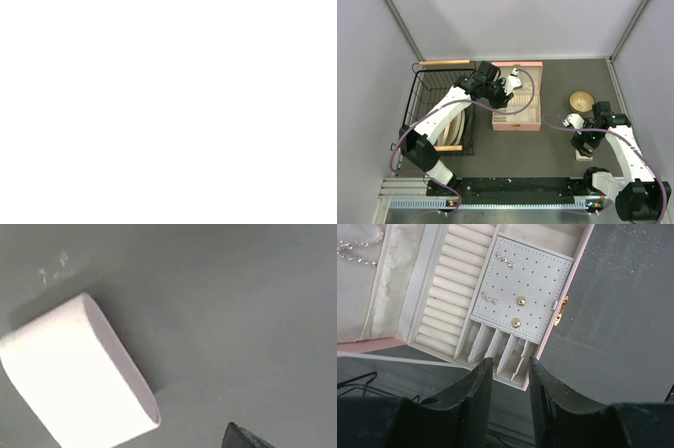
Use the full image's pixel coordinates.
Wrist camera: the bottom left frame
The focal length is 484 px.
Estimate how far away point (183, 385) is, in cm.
24.3
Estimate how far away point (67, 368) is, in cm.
20.3
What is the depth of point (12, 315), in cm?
22.6
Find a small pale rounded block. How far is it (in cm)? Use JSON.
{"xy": [79, 375], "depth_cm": 20.5}
